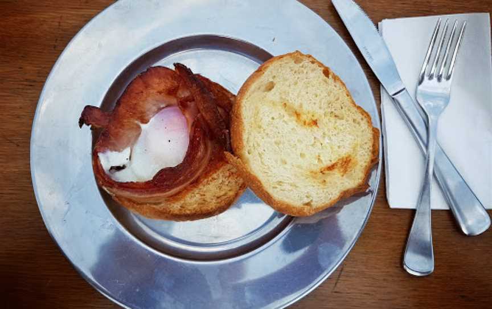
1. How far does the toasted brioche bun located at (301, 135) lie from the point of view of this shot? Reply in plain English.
Approximately 50.6 centimetres.
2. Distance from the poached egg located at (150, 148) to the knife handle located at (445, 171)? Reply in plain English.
My estimate is 22.9 centimetres.
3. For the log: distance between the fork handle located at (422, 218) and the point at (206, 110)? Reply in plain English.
roughly 18.9 centimetres
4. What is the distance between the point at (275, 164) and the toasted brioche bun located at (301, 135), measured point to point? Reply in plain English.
Roughly 2.9 centimetres in a straight line.
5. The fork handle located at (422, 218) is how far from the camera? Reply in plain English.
Somewhere near 53.1 centimetres.
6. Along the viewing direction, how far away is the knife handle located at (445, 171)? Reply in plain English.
I'd estimate 53.5 centimetres.
